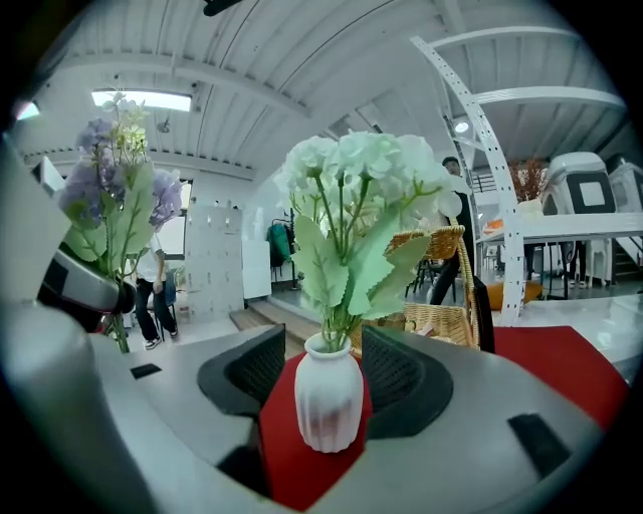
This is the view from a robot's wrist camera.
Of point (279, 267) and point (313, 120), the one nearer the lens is point (313, 120).
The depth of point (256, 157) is 2.47 m.
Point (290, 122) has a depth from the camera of 1.66 m.
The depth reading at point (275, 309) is 2.23 m.
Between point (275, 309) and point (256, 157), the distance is 2.78 m.
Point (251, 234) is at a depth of 2.81 m.
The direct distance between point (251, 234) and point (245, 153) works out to 1.55 m.
